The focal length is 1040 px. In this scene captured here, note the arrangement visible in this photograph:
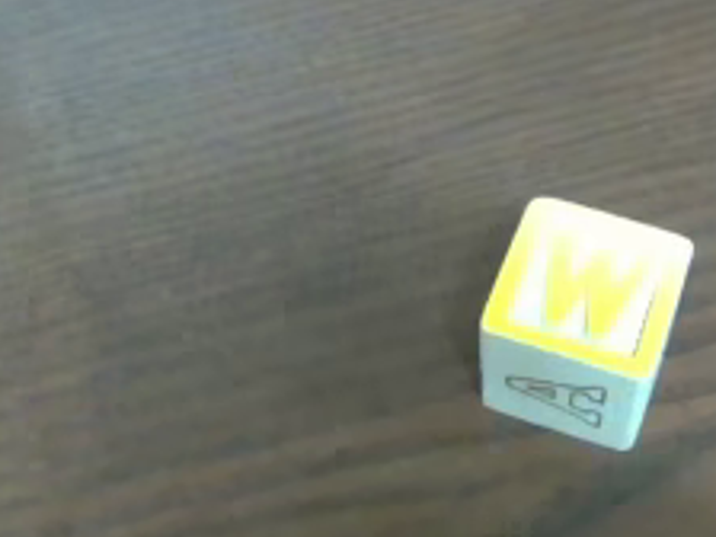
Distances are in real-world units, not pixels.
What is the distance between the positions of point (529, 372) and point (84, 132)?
0.12 metres

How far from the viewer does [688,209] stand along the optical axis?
0.711 feet

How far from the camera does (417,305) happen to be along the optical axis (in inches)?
8.33

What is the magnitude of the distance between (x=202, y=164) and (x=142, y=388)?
0.06 meters

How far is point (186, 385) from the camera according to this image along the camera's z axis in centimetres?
20.8

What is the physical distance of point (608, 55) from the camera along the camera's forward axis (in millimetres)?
242

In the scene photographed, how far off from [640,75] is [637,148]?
22 millimetres

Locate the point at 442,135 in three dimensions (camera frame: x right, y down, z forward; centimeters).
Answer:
(2.0, -2.9, 23.5)

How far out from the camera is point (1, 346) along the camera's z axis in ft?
0.72

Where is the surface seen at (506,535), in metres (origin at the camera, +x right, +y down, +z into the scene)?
(0.027, 0.048, 0.183)

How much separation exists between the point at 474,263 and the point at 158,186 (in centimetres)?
7.3

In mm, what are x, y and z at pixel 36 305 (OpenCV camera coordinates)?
(-66, 8, 223)

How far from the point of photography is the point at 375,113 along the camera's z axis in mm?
241

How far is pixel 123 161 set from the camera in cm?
24.2

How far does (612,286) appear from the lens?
0.565 ft

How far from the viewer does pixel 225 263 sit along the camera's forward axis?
8.77 inches

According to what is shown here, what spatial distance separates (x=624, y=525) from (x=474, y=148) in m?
0.09

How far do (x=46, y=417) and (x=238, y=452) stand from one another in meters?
0.04
